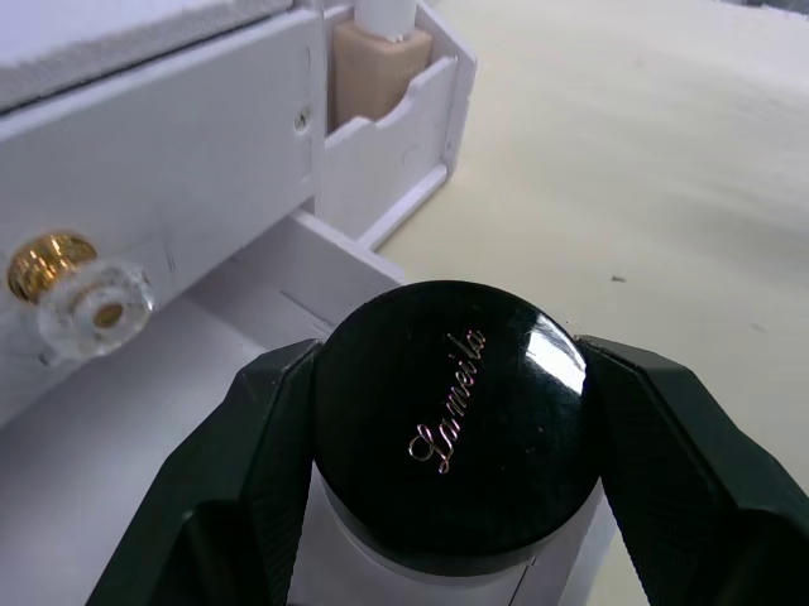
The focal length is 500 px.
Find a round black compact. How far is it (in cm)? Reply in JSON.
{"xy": [456, 457], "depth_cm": 7.6}
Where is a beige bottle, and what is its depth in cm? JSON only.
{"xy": [381, 49], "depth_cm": 19.9}
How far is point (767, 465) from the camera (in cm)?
5.7
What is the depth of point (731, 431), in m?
0.06
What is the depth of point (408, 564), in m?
0.07
